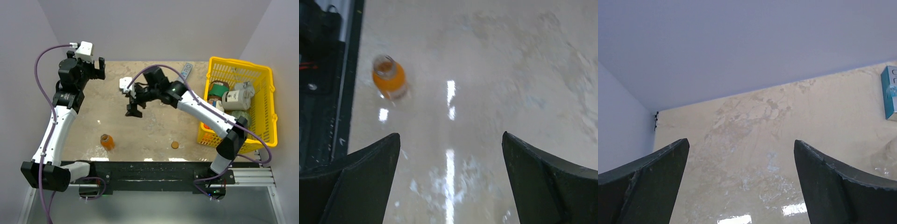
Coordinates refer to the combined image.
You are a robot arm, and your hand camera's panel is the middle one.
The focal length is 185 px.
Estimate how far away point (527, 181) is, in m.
0.100
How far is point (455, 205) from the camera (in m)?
0.393
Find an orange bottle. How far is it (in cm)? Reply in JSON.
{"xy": [389, 79], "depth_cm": 33.3}
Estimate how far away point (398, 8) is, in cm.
46.7
